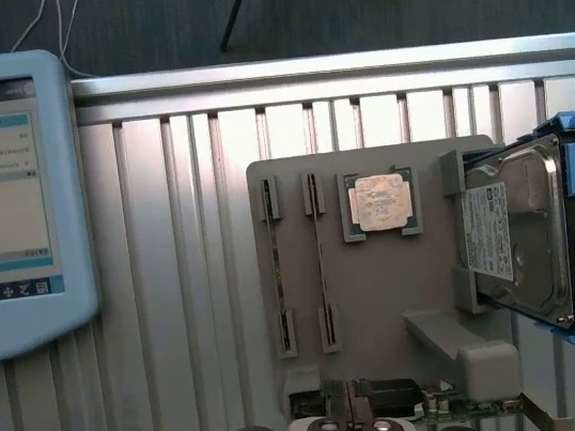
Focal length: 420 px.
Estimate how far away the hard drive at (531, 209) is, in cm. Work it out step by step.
True size ≈ 10.2 cm
Edges: (528, 138), (536, 317)
Size in pixels = √((536 - 528)² + (317 - 138)²) = 179 px
Distance from the camera = focal length × true size / size in pixels = 420 × 10.2 / 179 = 23.9 cm
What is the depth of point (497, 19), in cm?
118.3
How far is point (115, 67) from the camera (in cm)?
116.4
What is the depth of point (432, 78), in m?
0.354
